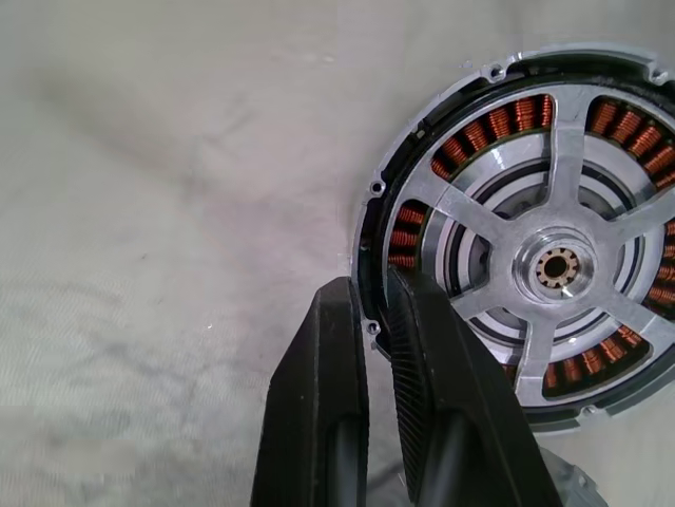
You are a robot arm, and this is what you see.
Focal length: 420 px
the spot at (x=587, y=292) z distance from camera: 4.4 inches
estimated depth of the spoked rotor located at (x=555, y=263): 4.4 inches
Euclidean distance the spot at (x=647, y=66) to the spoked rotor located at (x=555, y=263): 2.1 inches
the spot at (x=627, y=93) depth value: 4.1 inches
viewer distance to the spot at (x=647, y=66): 4.1 inches
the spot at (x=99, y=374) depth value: 4.7 inches
